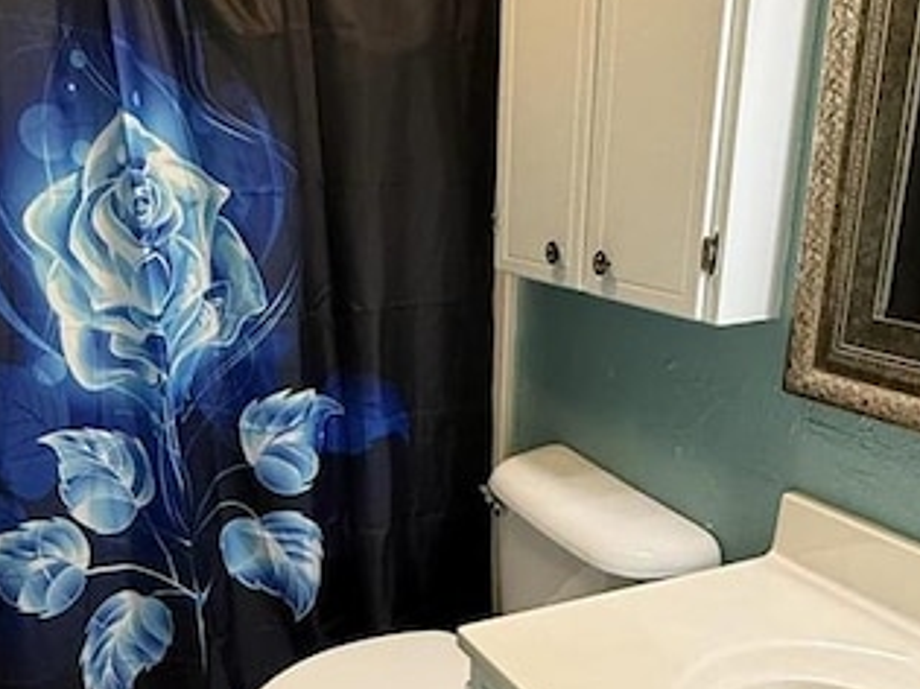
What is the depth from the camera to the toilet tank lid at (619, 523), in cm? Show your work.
Opposite edges: (506, 458), (697, 571)
Real size across the line of sight: about 36.9 cm
Apparent size = sqrt((697 - 506)^2 + (571 - 458)^2) = 222 px
Focal length: about 1010 px
Depth = focal length * real size / apparent size = 1010 * 36.9 / 222 = 167.9 cm
